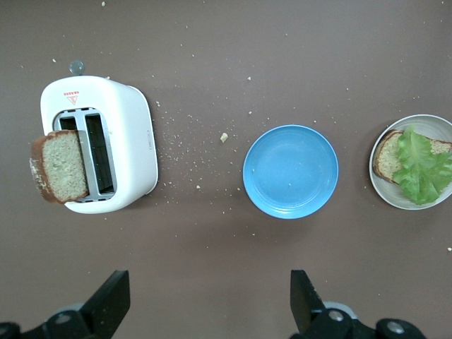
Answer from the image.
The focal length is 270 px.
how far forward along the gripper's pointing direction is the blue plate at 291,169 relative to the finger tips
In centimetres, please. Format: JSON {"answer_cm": 42.1}
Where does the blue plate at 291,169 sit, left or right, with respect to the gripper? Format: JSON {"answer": "right"}
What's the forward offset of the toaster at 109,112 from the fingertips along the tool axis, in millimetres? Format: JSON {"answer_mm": 268}
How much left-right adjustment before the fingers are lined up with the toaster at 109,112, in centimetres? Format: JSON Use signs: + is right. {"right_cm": -17.4}
